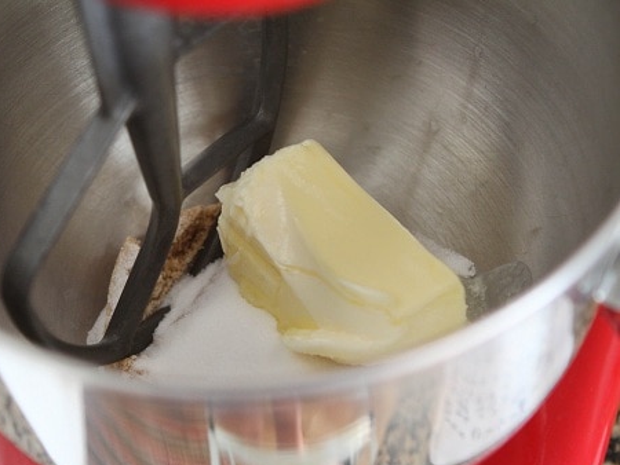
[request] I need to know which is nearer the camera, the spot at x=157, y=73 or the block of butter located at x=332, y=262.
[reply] spot at x=157, y=73
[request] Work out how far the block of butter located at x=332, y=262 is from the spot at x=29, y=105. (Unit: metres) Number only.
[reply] 0.120
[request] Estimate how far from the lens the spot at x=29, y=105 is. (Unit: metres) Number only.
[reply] 0.535
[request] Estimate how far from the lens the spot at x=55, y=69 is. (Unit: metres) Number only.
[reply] 0.540
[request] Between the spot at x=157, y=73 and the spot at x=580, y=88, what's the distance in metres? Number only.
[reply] 0.150
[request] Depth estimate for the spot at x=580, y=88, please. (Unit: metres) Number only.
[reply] 0.491
